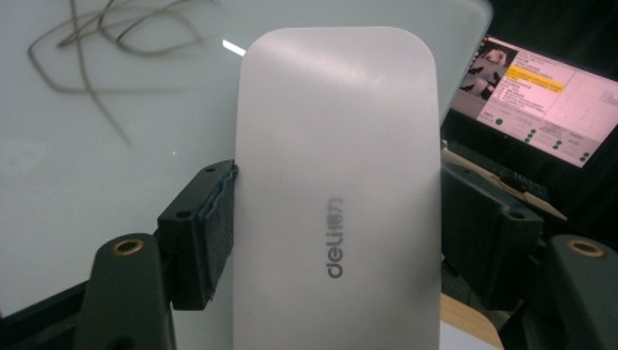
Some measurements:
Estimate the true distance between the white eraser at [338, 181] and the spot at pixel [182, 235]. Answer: 4.7 centimetres
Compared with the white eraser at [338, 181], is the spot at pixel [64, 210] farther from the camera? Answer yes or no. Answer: Yes
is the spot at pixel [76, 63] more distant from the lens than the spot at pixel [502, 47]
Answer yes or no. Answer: No
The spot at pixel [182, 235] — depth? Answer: 6.9 centimetres
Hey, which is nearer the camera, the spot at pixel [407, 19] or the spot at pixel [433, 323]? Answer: The spot at pixel [433, 323]
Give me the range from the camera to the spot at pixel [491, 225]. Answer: 7.5 centimetres
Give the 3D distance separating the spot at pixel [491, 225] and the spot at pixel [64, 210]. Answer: 15.5 centimetres
